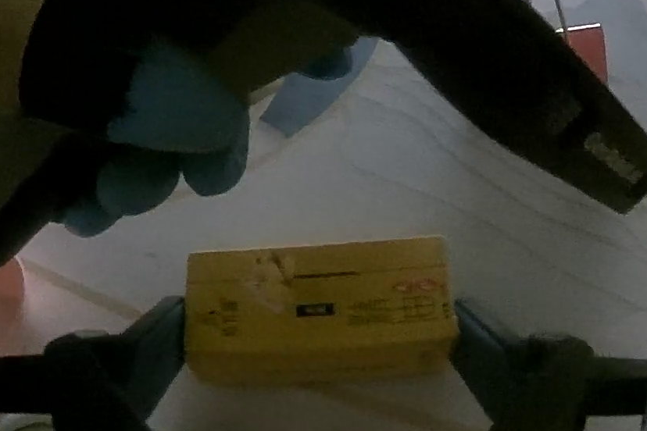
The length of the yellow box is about 5.7 cm.
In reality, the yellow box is 3.1 cm wide.
